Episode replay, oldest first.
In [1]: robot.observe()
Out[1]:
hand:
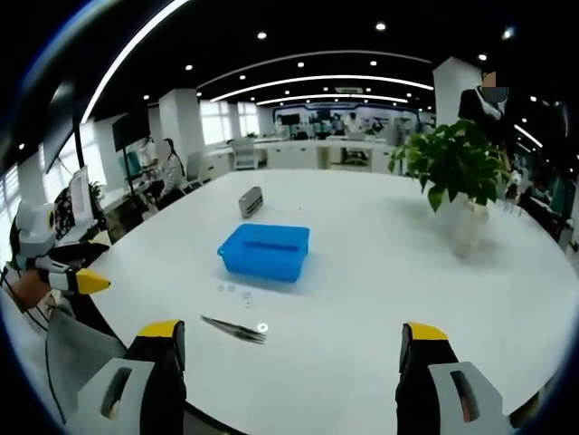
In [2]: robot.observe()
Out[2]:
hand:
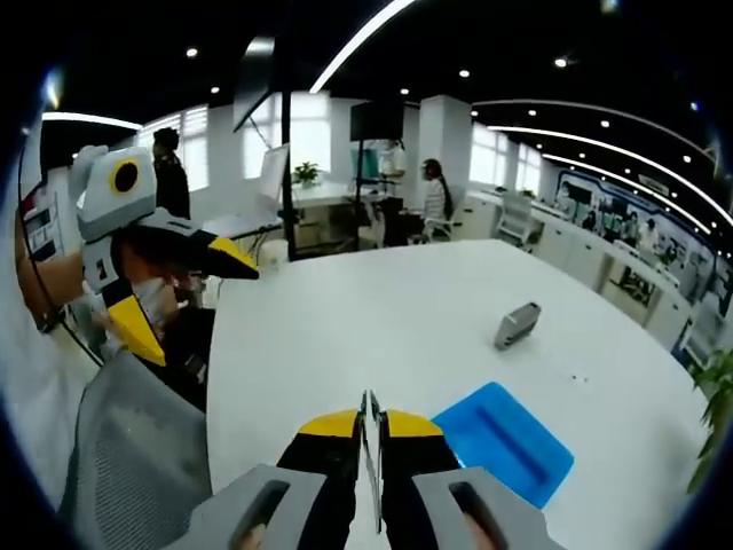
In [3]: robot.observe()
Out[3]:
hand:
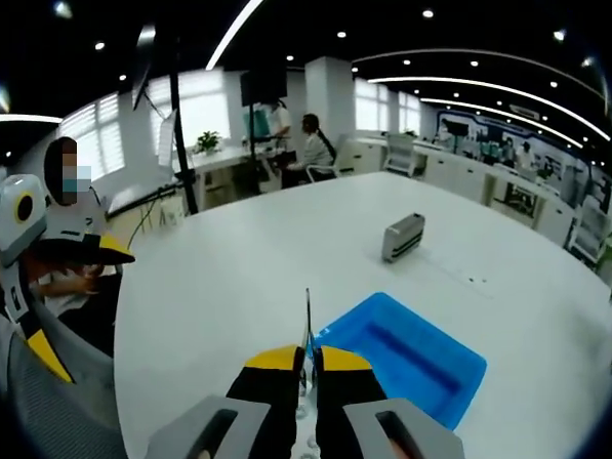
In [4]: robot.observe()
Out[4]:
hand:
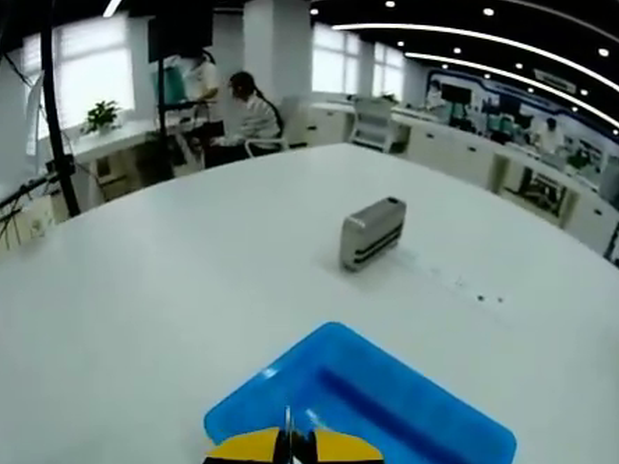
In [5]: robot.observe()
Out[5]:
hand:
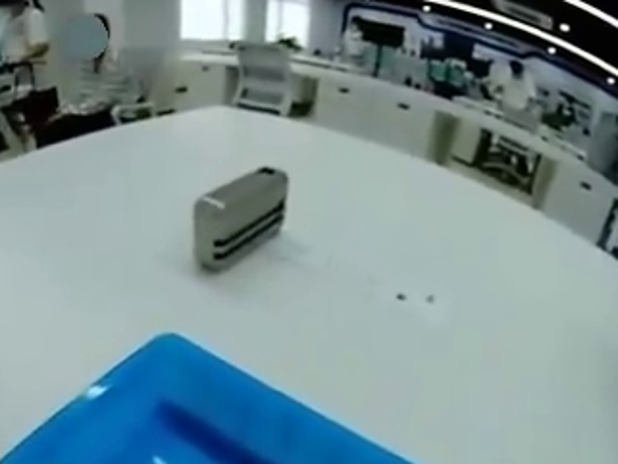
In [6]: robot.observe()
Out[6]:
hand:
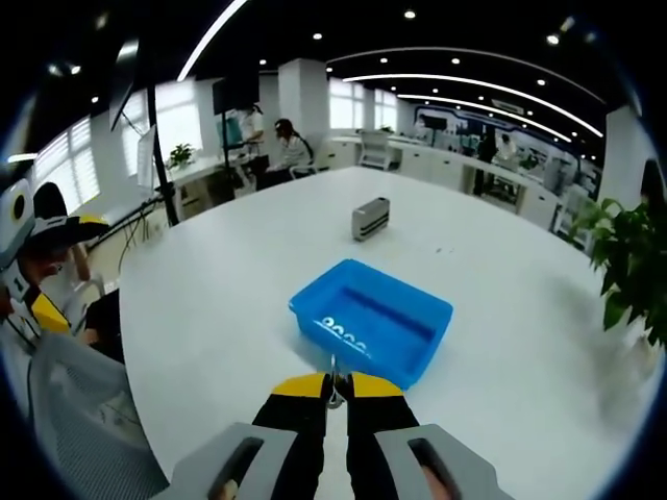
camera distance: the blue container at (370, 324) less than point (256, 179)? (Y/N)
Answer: Y
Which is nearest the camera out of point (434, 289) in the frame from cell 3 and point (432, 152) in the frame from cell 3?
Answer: point (434, 289) in the frame from cell 3
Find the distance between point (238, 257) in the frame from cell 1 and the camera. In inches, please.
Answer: 14
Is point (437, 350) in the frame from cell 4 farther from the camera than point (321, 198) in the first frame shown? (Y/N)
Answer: N
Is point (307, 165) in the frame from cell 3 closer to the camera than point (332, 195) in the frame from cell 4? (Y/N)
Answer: N
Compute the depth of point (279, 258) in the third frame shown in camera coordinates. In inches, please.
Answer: 16
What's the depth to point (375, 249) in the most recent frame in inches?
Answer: 17
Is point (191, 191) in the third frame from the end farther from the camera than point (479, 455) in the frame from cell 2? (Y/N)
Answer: Y
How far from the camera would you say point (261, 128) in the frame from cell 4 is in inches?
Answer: 82
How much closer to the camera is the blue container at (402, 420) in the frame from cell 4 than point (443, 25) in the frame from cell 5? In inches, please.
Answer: 184
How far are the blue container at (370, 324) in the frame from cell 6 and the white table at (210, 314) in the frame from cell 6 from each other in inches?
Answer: 10
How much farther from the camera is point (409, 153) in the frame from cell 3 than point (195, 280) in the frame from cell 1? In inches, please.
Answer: 81
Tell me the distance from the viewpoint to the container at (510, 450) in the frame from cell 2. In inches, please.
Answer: 9
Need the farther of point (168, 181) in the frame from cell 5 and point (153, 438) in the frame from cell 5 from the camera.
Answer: point (168, 181) in the frame from cell 5
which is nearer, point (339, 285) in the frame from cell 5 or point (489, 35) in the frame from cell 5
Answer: point (339, 285) in the frame from cell 5
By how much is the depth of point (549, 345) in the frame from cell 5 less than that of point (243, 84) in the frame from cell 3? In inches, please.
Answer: 49
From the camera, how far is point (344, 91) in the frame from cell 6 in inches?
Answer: 165
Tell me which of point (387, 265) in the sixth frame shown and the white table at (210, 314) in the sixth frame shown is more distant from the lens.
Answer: point (387, 265) in the sixth frame shown
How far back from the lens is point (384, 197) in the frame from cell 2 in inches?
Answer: 83
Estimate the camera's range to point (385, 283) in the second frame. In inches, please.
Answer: 24
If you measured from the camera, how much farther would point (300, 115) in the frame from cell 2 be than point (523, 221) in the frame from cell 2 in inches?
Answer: 34
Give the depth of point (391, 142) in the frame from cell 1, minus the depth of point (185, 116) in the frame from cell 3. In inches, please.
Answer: -16
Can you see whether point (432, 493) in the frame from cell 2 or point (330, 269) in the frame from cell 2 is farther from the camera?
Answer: point (330, 269) in the frame from cell 2
